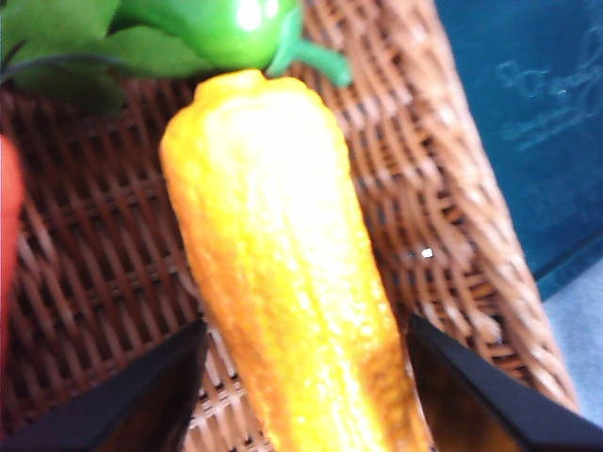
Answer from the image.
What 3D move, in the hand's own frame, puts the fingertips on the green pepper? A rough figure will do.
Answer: 2 cm left, 8 cm up, 0 cm forward
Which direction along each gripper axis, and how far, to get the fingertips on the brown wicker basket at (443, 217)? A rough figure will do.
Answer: 4 cm right, 3 cm up, 1 cm forward
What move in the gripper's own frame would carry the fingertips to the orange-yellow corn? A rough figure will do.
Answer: 1 cm left, 3 cm up, 2 cm back
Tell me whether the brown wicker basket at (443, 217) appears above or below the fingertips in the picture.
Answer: above
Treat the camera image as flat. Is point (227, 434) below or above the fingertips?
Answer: below
